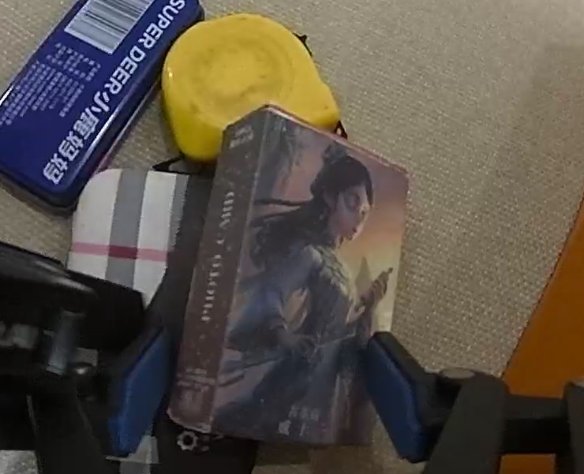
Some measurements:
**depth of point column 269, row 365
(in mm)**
About 131mm.

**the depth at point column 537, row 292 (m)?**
About 0.195m.

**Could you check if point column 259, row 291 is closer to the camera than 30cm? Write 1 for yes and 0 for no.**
1

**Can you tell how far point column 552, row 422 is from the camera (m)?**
About 0.086m.

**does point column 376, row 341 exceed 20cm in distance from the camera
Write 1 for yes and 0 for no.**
0

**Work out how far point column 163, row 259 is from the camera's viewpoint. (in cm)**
About 16.2cm.

